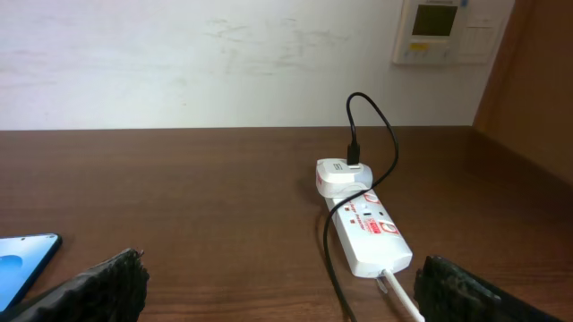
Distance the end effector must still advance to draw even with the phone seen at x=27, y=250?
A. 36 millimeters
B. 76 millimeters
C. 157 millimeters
C
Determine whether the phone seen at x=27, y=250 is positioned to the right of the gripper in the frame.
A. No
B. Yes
A
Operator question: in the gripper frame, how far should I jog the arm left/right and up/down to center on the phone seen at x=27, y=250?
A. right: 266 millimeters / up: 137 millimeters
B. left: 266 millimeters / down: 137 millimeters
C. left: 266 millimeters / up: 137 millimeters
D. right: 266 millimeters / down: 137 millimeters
B
